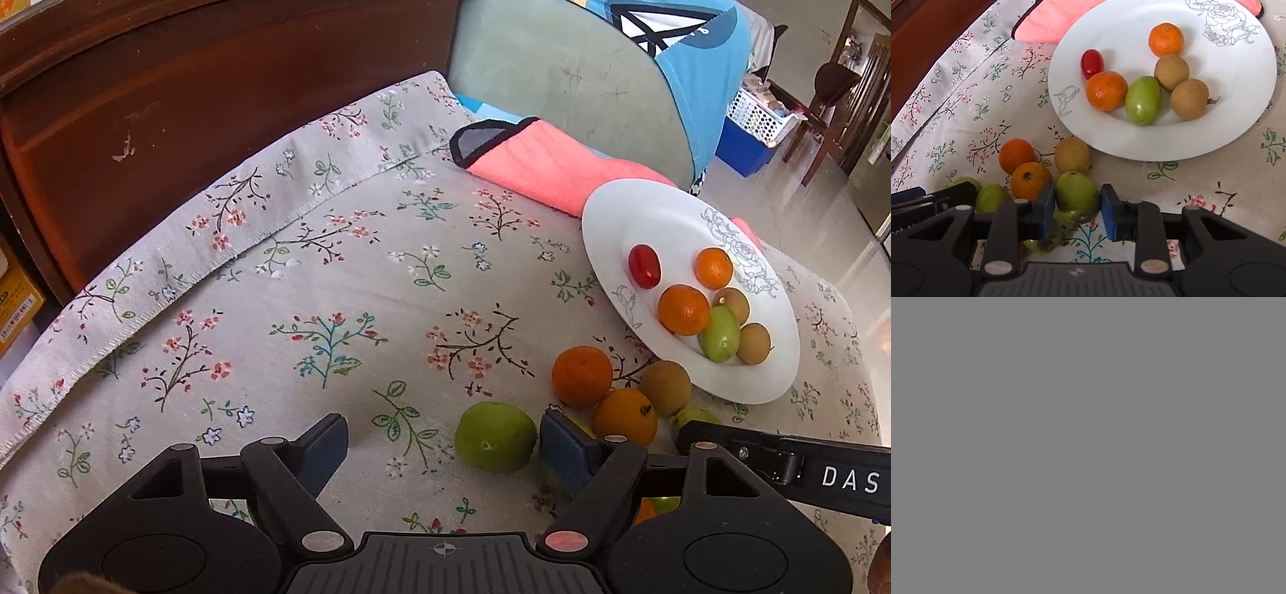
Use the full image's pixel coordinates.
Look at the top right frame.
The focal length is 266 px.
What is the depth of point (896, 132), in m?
0.308
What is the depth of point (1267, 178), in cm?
13.6
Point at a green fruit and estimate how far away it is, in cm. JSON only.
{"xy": [1078, 196], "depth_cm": 13.1}
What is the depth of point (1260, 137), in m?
0.153
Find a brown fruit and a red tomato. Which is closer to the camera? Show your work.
Brown fruit: at (1073, 155), depth ≈ 18.1 cm
Red tomato: at (1091, 63), depth ≈ 22.4 cm
Compare the depths: 18.1 < 22.4
Answer: brown fruit
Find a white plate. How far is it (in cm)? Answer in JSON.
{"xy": [1240, 87], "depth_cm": 17.0}
